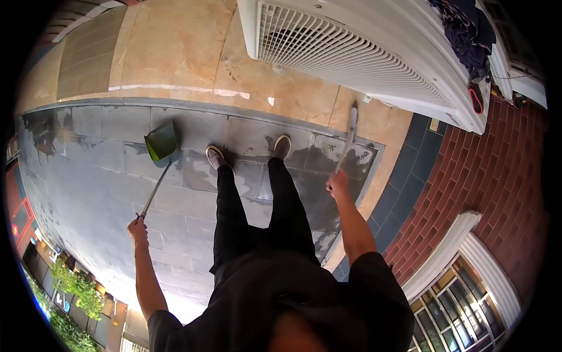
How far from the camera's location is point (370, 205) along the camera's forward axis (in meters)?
1.518

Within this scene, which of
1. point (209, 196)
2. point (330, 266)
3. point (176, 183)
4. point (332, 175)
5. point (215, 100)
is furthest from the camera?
point (330, 266)

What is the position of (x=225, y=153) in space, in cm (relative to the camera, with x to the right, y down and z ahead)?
(-38.5, -13.3, 118.6)

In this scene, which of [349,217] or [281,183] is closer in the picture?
[349,217]

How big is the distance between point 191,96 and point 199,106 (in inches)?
3.58

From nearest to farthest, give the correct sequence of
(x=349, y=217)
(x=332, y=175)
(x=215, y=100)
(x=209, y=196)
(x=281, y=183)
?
(x=349, y=217) → (x=332, y=175) → (x=281, y=183) → (x=215, y=100) → (x=209, y=196)

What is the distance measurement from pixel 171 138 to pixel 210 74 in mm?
458

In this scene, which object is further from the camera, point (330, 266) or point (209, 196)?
point (330, 266)

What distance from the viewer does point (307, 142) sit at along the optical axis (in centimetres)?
122.8

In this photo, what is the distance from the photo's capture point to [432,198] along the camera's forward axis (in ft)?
3.133

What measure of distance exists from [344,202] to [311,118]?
74.4 centimetres

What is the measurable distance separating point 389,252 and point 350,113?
1.202m

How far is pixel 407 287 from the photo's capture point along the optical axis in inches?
33.88

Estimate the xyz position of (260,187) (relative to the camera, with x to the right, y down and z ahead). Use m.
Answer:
(-0.165, 0.113, 1.343)

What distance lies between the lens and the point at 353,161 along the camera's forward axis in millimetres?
1344

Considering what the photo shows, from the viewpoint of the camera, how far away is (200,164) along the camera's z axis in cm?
115.8

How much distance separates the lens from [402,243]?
1.150m

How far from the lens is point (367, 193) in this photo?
57.94 inches

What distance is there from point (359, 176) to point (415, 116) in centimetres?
78.0

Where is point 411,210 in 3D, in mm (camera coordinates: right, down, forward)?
(1032, 298, 1133)

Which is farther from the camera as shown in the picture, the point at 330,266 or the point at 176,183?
the point at 330,266

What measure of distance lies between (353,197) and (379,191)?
0.255 metres

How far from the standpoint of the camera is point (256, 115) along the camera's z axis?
1.085 meters
